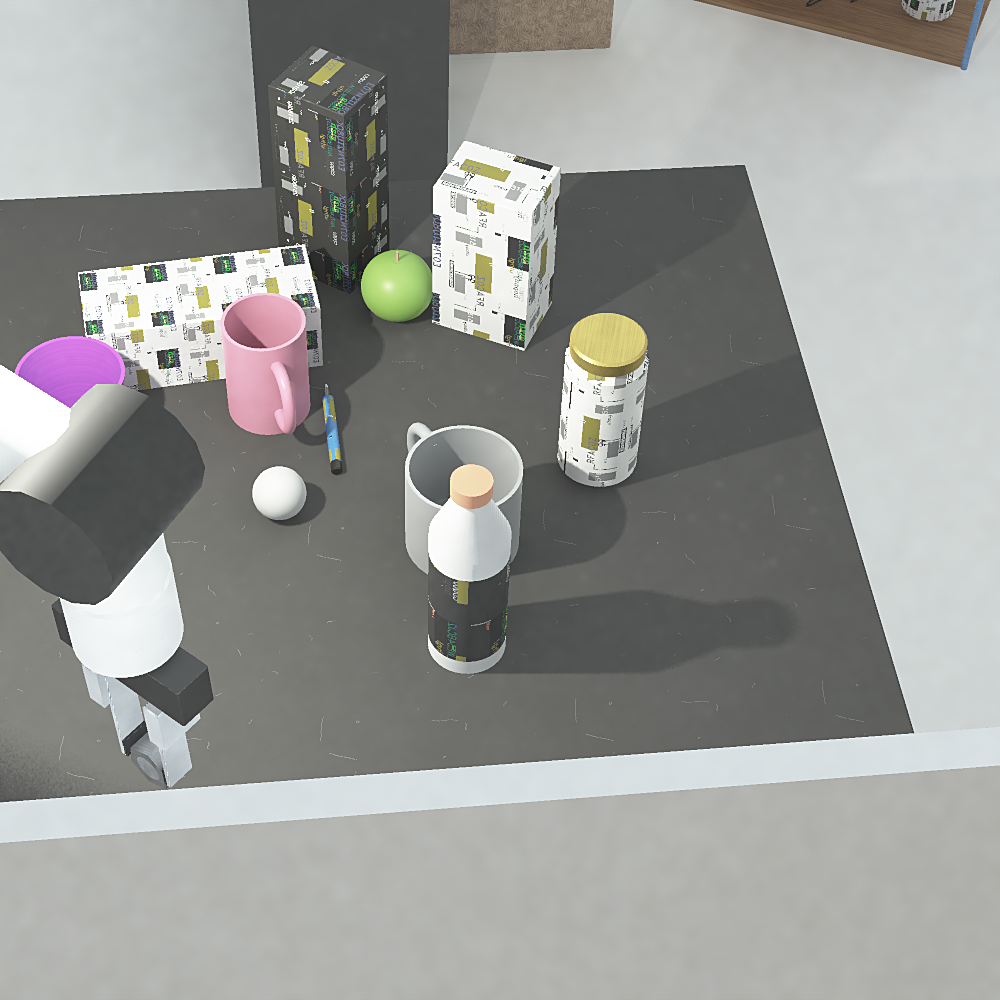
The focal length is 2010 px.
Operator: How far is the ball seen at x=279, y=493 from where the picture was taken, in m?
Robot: 1.58 metres
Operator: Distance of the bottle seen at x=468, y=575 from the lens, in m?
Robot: 1.43 metres
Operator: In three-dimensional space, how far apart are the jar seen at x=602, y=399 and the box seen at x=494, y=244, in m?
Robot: 0.19 metres
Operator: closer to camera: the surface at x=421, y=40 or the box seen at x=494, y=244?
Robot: the box seen at x=494, y=244
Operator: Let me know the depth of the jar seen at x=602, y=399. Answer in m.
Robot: 1.56 metres
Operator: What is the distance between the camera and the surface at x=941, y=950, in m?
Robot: 1.00 metres
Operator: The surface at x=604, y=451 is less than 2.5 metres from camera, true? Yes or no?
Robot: yes
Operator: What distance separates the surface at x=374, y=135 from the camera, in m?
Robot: 1.70 metres
